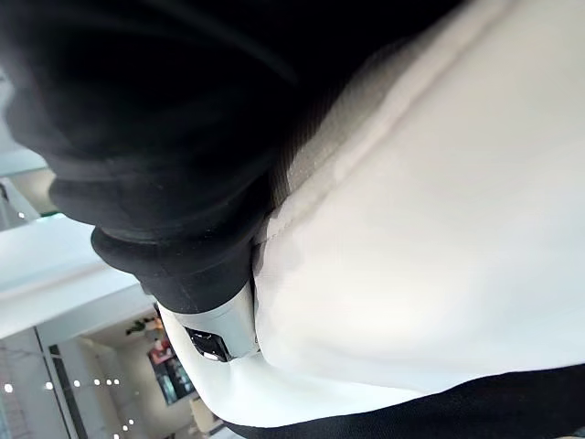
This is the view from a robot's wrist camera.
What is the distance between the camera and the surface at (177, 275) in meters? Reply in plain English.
0.069 meters from the camera.

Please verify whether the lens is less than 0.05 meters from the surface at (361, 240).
no

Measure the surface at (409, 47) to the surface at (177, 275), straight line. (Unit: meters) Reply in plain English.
Best guess: 0.071 meters.

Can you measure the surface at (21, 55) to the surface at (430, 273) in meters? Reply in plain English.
They're about 0.087 meters apart.

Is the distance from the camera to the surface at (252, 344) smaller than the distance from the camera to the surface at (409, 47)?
no

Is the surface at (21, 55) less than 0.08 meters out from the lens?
yes

